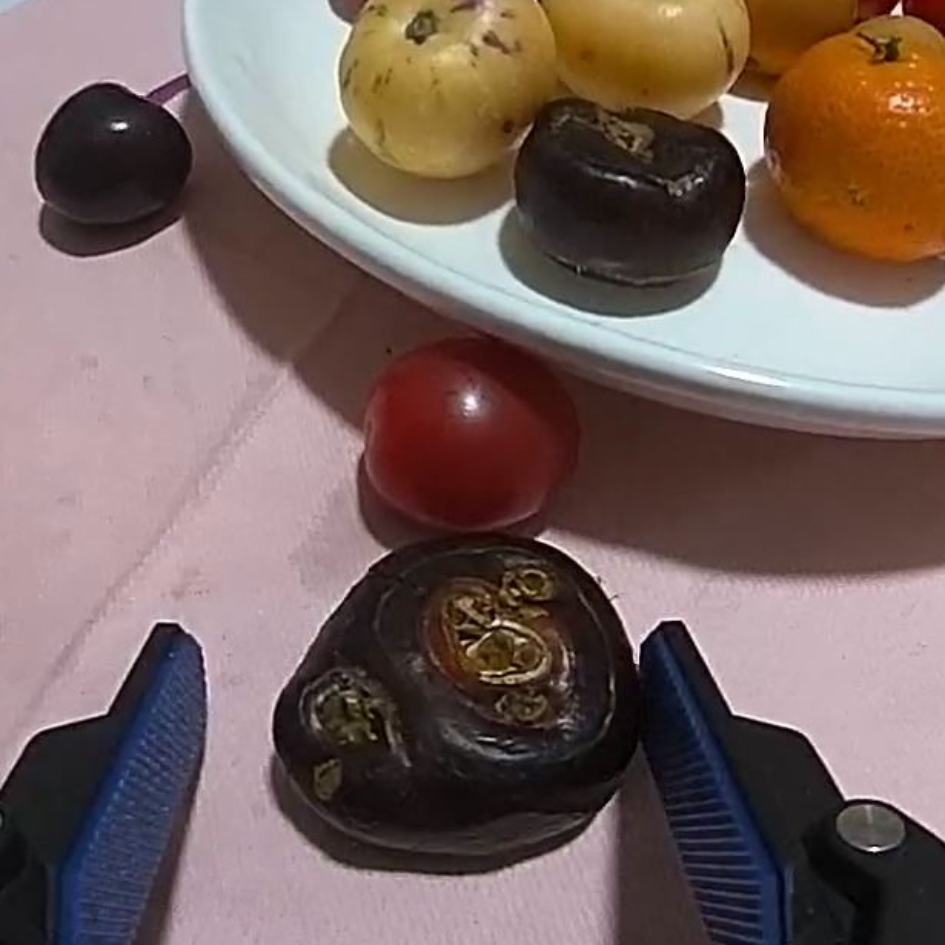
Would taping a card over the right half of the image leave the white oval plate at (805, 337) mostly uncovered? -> No.
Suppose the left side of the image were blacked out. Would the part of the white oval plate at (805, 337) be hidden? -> No.
